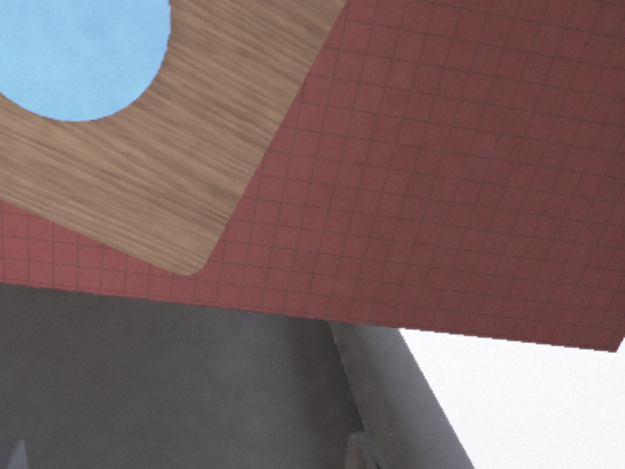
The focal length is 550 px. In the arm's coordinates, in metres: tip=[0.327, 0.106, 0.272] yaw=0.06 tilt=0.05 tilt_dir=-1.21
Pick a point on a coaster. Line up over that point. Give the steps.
Coaster: pixel (59, 2)
Where the gripper would land: (205, 190)
Gap right in the image ≈ -0.058 m
Gap up in the image ≈ 0.083 m
Image right, in the arm's axes = (cos(yaw), sin(yaw)) = (cos(0.06), sin(0.06)) = (0.998, 0.060)
Image up, in the arm's axes = (-sin(yaw), cos(yaw)) = (-0.060, 0.998)
Move = gap right * image right + gap up * image up = -0.058 * (0.998, 0.060) + 0.083 * (-0.060, 0.998) = (-0.063, 0.079) m
Goal = tip + move = (0.327, 0.106) + (-0.063, 0.079) = (0.264, 0.185) m
Length of the move = sqrt((-0.063)^2 + 0.079^2) = 0.101 m
Lined up before the move (within 0.02 m)? 0.101 >= 0.02, so no
